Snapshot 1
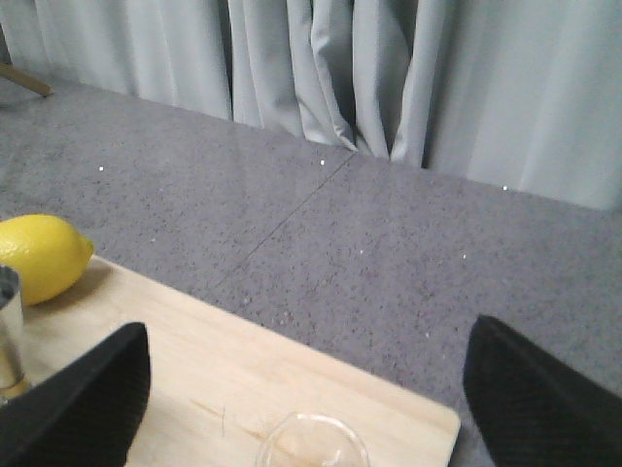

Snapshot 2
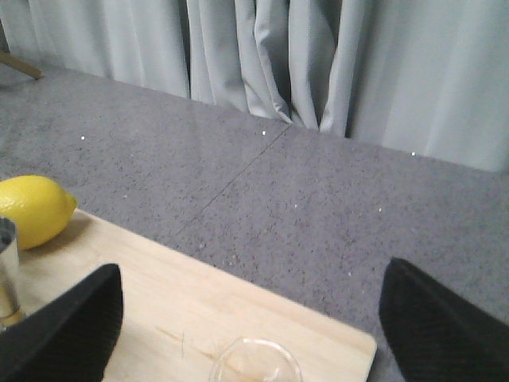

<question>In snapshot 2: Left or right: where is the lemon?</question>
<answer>Left</answer>
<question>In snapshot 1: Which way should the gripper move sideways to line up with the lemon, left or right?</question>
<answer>Left</answer>
